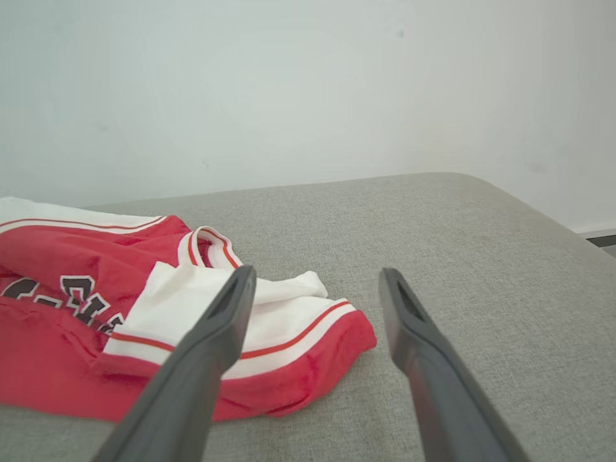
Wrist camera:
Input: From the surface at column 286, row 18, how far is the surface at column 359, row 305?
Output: 50 cm
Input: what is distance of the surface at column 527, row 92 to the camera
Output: 62 cm
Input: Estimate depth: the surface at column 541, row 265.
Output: 27 cm
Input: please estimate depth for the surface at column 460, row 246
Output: 30 cm
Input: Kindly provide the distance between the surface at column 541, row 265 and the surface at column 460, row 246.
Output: 7 cm
